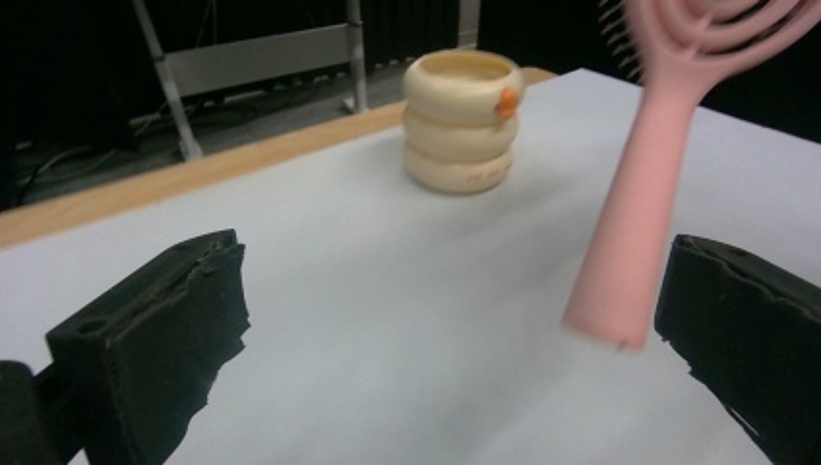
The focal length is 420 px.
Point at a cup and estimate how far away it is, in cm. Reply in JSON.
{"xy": [461, 123], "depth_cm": 33.3}
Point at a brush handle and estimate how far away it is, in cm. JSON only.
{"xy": [634, 223], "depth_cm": 16.1}
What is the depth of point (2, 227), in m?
0.37
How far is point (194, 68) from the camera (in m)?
1.52
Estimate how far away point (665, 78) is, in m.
0.17
